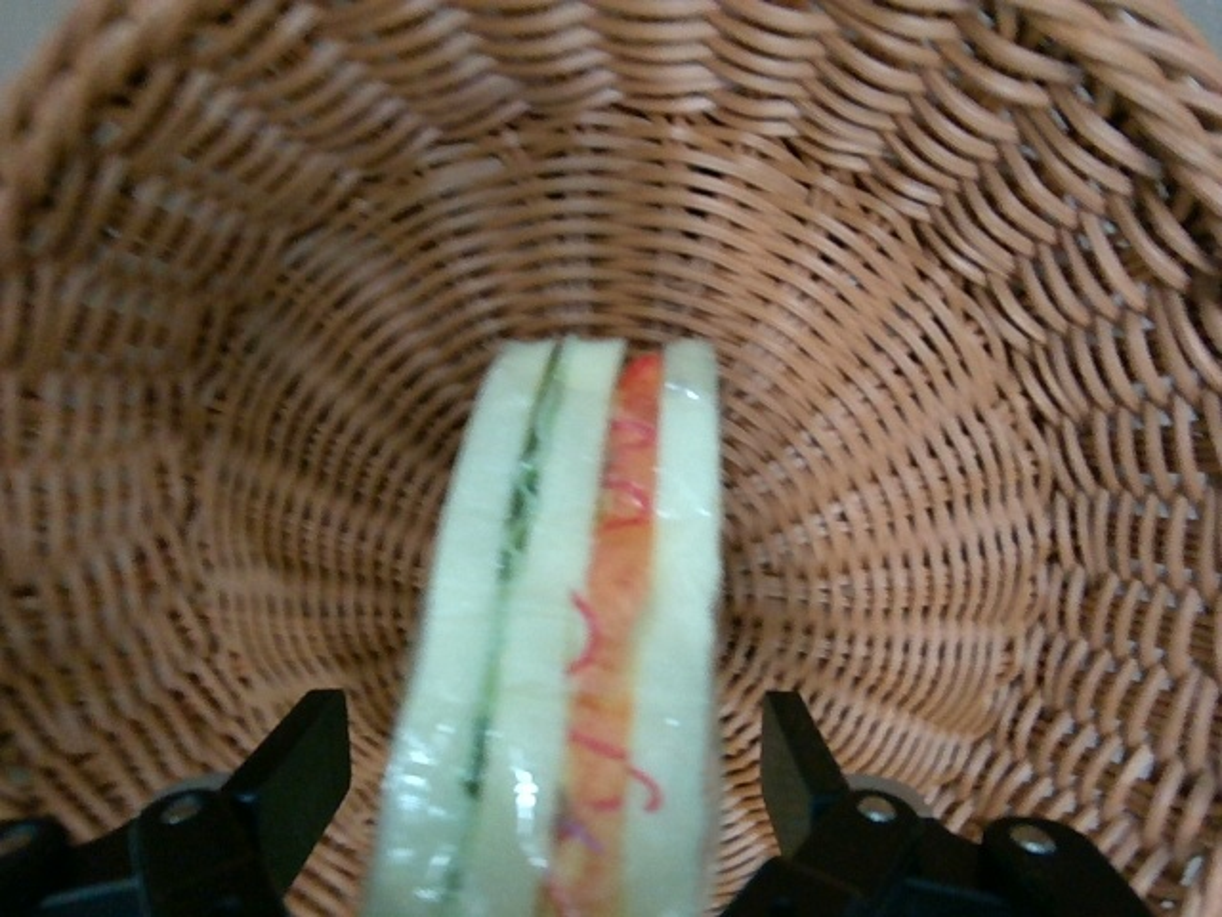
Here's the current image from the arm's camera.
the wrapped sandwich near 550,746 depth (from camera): 0.117m
